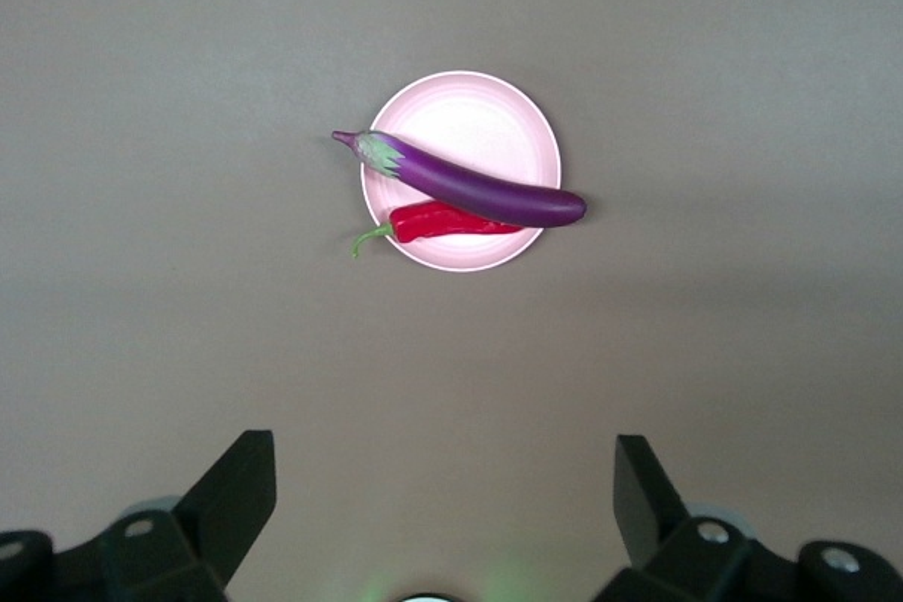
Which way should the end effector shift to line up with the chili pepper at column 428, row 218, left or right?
Left
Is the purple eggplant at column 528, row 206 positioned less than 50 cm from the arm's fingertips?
Yep
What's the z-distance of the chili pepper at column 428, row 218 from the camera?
56.8 cm
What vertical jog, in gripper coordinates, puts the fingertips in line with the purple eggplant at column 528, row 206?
Up by 7.0 cm
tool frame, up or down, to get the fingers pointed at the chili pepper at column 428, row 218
Up
